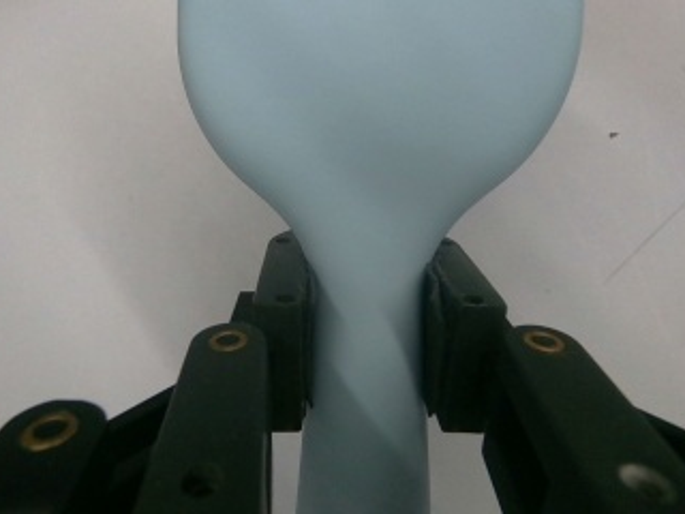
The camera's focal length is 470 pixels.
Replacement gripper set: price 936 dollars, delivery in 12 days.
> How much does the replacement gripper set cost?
936 dollars
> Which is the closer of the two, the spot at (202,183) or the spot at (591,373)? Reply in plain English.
The spot at (591,373) is the nearer one.
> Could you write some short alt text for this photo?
A dark two-jawed gripper closes around the narrow neck of a smooth, pale blue object above a pale surface.
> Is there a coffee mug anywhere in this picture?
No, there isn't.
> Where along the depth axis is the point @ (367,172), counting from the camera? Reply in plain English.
It's roughly 7.2 cm from the lens.
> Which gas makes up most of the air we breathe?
Nitrogen
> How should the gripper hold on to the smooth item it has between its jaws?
Grip it gently but firmly around the narrow part so it doesn't twist or slip.
